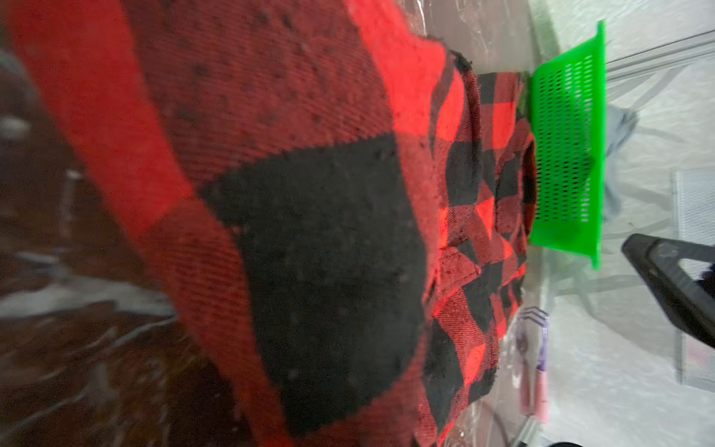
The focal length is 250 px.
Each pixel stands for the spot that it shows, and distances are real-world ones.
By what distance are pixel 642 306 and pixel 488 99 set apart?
62.9 cm

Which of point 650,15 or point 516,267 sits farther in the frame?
point 650,15

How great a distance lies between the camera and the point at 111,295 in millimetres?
67

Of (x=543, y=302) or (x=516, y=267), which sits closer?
(x=516, y=267)

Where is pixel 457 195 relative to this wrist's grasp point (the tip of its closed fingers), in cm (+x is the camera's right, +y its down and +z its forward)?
(6.2, -6.6, 5.8)

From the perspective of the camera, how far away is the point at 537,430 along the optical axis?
0.511 m

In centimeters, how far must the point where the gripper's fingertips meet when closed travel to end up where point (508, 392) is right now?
38.0

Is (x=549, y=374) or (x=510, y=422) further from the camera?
(x=549, y=374)

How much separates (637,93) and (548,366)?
630 mm

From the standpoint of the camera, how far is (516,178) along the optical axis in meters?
0.296

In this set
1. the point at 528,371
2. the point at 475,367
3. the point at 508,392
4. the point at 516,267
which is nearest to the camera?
the point at 475,367

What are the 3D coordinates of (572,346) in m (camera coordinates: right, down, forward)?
(0.502, 0.269, 0.582)

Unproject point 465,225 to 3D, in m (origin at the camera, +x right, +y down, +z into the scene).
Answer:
(0.073, 0.002, 0.167)

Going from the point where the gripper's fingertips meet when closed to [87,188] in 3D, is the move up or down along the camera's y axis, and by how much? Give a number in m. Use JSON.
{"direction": "up", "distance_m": 0.059}

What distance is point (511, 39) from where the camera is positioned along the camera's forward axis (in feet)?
1.057

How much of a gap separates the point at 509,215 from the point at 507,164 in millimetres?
54

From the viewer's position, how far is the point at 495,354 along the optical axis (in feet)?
0.578

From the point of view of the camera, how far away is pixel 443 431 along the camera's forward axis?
119mm

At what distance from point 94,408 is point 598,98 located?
0.582 meters

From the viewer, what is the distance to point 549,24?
51.8cm

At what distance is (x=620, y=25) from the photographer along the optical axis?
50.1 cm

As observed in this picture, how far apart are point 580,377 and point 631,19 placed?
70.1 centimetres

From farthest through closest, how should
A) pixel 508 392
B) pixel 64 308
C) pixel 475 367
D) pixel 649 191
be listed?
pixel 649 191 > pixel 508 392 > pixel 475 367 > pixel 64 308

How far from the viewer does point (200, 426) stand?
8.2 centimetres

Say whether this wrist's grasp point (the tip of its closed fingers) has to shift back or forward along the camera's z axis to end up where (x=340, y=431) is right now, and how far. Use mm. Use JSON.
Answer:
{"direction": "back", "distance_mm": 37}

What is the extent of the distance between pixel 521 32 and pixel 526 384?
531 mm

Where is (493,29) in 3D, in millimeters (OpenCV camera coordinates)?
(150, -197, 273)
